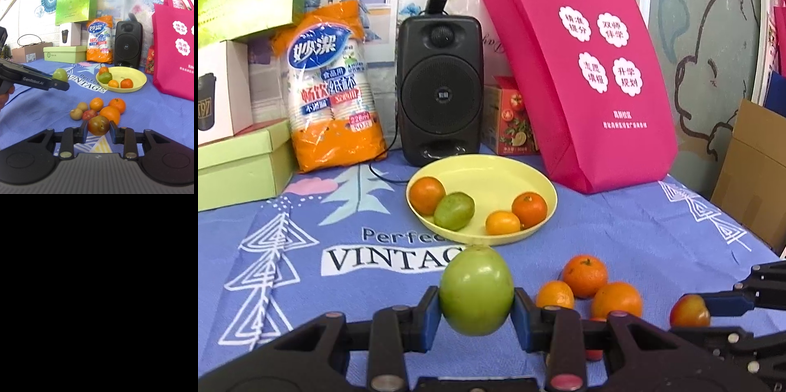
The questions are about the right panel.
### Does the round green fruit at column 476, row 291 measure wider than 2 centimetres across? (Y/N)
Y

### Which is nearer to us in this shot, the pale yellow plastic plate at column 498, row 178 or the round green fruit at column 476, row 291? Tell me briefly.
The round green fruit is nearer the lens.

